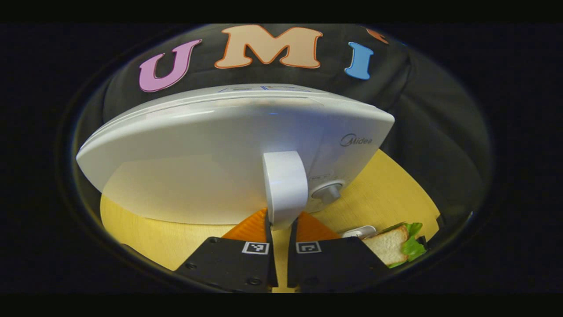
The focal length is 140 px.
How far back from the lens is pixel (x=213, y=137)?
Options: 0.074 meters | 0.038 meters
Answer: 0.074 meters
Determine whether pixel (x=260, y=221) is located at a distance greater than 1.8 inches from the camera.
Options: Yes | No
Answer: Yes
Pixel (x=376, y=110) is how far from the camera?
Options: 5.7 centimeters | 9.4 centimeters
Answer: 9.4 centimeters
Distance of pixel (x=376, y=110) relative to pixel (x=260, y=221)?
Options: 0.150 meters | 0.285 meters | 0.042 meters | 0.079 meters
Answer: 0.150 meters
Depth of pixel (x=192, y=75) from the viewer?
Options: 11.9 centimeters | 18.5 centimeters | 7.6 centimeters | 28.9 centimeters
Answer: 28.9 centimeters
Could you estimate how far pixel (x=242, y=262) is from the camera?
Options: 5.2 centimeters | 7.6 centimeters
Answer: 5.2 centimeters
